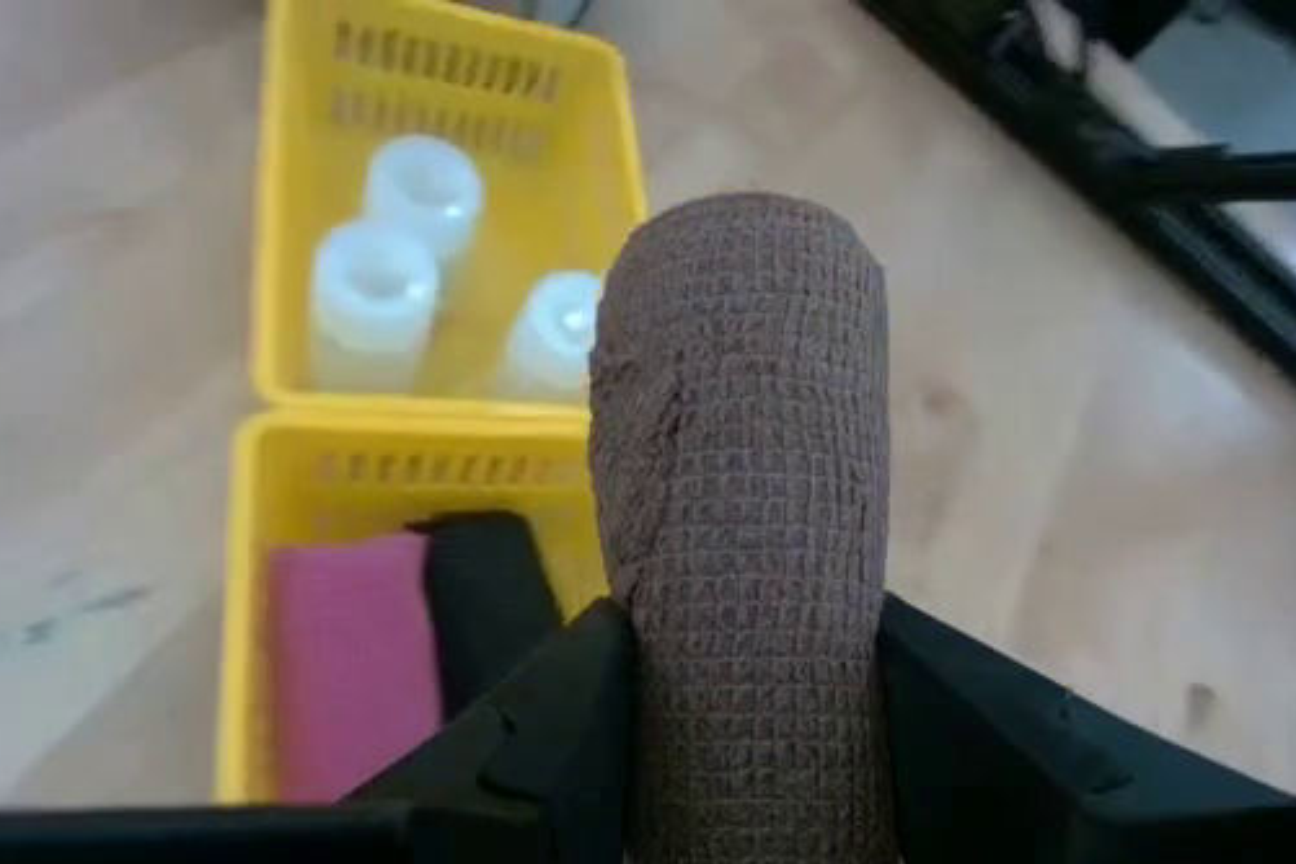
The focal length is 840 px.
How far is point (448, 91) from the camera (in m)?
0.29
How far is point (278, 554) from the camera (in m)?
0.19
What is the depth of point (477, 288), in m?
0.29
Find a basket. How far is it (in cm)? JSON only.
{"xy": [342, 477], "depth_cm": 21.1}
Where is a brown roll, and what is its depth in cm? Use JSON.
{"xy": [741, 353], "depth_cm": 9.6}
